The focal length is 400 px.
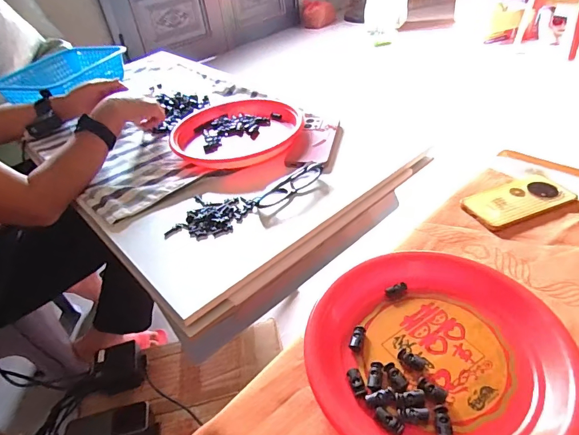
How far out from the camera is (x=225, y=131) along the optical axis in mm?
813

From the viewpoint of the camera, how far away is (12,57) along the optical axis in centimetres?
140.1

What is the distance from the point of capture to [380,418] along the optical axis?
36.3 cm

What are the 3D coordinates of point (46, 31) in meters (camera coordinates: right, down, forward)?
(-1.331, -1.023, 2.238)

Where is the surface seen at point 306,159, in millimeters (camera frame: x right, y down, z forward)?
(30, -101, 694)

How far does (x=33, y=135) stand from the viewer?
0.893 m

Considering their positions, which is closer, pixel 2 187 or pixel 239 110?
pixel 2 187

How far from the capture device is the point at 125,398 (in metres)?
0.752

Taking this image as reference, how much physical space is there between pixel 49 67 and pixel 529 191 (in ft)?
4.083

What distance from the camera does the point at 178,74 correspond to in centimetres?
114.5

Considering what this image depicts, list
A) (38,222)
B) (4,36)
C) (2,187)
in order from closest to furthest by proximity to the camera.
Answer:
(2,187) → (38,222) → (4,36)

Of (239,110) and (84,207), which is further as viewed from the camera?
(239,110)

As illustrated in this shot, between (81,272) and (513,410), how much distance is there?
0.817 meters

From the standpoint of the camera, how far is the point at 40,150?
84.6 cm

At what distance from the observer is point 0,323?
741 millimetres

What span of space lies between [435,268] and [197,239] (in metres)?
0.323

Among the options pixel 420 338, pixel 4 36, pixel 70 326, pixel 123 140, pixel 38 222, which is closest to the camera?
pixel 420 338

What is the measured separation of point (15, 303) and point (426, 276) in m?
0.726

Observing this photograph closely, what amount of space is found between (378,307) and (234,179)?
354 millimetres

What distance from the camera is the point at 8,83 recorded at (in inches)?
42.12

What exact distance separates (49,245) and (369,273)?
62.9 centimetres

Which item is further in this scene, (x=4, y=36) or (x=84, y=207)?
(x=4, y=36)

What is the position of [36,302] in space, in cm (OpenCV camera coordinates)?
(-48.5, 16.3, 78.8)
